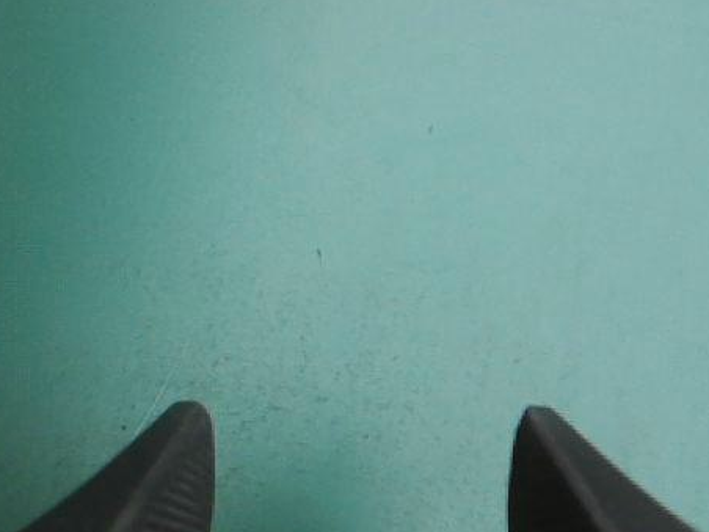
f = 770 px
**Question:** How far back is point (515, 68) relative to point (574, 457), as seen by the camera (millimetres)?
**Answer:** about 299mm

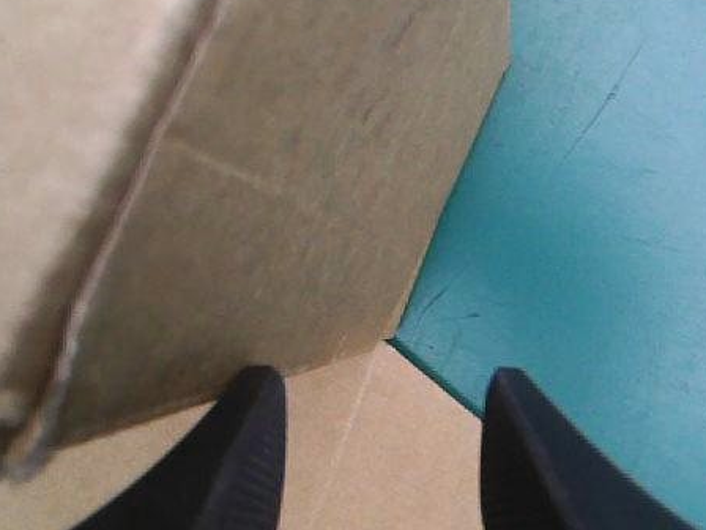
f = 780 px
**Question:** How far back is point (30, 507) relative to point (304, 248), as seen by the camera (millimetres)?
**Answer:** about 189mm

